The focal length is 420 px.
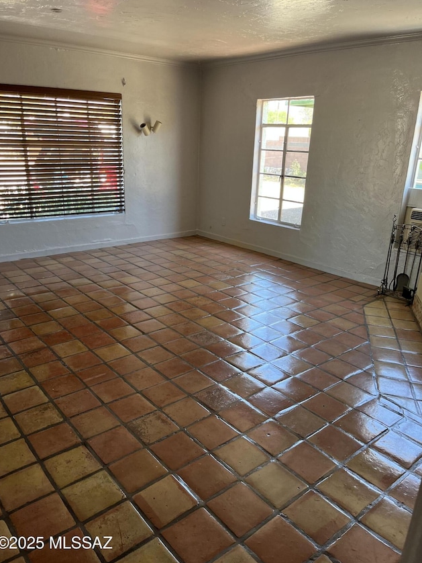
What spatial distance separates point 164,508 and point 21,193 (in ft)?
15.7

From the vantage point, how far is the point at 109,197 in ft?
20.9

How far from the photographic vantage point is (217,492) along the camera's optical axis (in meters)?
2.05

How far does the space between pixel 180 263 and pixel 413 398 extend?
11.7ft

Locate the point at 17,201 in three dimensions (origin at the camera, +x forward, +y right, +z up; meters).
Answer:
(5.54, -2.54, 1.05)

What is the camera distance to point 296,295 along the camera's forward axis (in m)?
4.76

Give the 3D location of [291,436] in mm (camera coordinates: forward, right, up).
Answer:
(2468, 472, -907)

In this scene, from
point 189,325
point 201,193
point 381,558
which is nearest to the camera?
point 381,558

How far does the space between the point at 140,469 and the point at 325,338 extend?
2.12 m

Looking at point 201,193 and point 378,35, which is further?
point 201,193

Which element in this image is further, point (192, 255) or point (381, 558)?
point (192, 255)

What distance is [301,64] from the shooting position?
17.6 feet

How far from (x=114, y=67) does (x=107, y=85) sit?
0.27 m

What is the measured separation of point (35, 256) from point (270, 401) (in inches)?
169

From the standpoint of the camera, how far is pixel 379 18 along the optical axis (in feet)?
12.5

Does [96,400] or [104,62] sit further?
[104,62]

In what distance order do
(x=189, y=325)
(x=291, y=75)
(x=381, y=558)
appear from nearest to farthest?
(x=381, y=558) < (x=189, y=325) < (x=291, y=75)

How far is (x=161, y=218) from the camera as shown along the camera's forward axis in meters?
7.04

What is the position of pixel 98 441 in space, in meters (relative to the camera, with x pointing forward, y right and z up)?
(2.37, -0.63, -0.90)

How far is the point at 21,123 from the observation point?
5339 mm

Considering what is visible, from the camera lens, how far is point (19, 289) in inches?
182

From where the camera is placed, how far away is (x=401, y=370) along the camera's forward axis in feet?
10.7

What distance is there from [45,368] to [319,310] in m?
2.68
